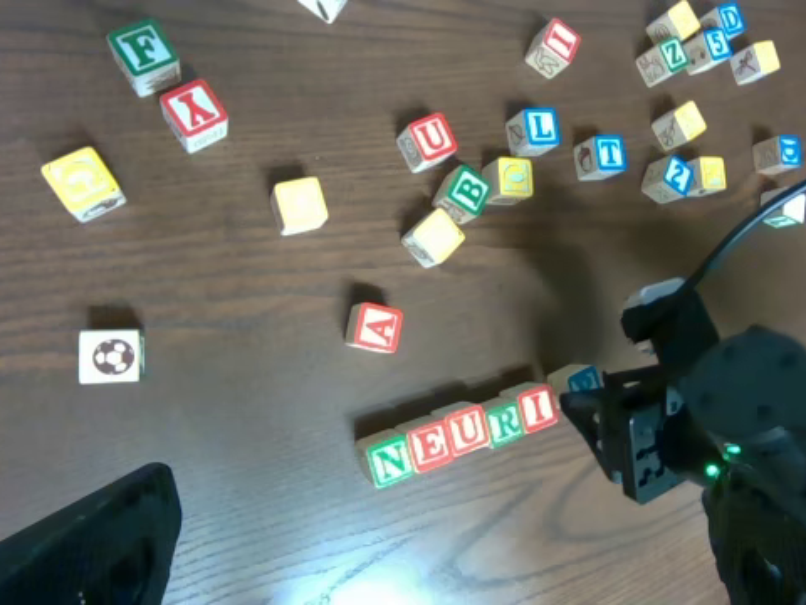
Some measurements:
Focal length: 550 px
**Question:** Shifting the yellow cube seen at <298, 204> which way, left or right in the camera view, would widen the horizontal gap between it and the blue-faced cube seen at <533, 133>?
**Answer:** Left

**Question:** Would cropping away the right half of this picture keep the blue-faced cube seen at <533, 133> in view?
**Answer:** No

